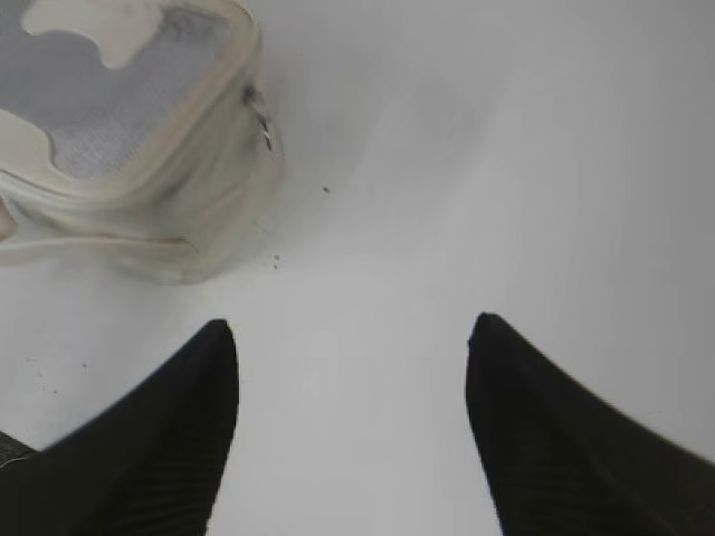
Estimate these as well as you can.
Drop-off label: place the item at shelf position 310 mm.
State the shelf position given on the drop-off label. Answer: 310 mm
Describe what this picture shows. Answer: A beige fabric case with a grey-and-cream top sits at the upper left of a pale, mostly empty surface marked with a few small dark specks, with two dark gripper fingers in the foreground.
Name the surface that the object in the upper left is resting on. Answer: a pale, white-grey surface
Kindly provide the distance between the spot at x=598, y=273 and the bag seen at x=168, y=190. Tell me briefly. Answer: 29.1 cm or so.
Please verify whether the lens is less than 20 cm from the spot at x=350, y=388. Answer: no
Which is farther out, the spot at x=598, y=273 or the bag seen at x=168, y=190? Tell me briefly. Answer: Looks like the spot at x=598, y=273.
